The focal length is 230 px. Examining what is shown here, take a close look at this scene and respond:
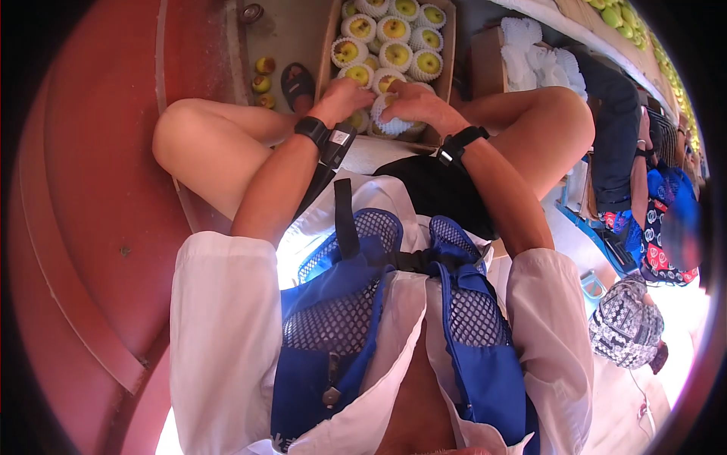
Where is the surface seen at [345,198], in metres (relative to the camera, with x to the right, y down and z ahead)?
(-0.026, -0.063, 0.391)

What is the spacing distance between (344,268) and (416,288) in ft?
0.336

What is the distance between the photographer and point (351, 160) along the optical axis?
702 mm

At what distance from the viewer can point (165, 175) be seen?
293mm

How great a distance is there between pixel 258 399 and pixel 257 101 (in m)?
0.737

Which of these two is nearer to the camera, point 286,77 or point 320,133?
point 320,133

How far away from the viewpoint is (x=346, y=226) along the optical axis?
1.138 ft

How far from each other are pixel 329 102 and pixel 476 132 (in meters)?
0.234

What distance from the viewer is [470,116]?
421mm

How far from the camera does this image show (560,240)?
31.97 inches

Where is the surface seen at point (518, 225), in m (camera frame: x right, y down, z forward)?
(0.211, -0.014, 0.261)

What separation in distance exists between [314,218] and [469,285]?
0.261 meters

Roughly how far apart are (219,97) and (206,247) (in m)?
0.505

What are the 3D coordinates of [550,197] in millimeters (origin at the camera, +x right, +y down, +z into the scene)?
(813, -162, 743)

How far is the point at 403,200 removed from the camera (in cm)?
37.7

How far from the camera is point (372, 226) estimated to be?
13.69 inches

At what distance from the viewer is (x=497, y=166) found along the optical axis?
0.264m

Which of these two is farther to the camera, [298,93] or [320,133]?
[298,93]

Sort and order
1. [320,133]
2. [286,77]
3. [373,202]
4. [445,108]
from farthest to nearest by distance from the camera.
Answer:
[286,77] > [373,202] > [320,133] > [445,108]

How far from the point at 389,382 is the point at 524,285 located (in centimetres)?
20.5

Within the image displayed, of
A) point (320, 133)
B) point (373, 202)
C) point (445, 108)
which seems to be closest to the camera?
point (445, 108)

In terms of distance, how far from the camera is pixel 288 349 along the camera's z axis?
19.6 cm
